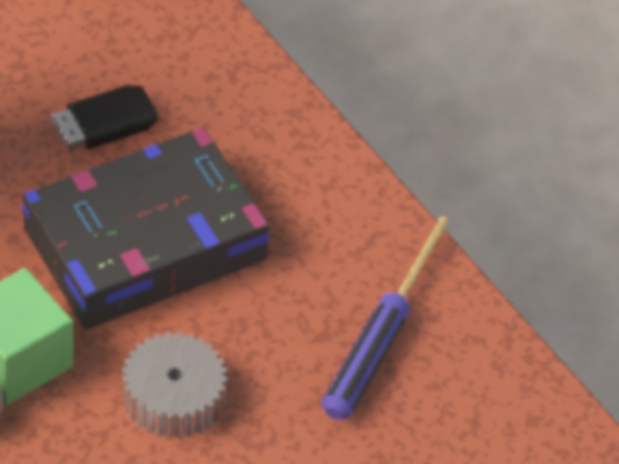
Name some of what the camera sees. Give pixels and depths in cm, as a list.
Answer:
- gear (175, 385): 147.1 cm
- box (145, 228): 151.2 cm

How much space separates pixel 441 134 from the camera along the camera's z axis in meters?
2.678

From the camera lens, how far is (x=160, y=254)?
150.3 cm

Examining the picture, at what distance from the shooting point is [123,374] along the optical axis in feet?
4.844

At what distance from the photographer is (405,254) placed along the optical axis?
1.546 m
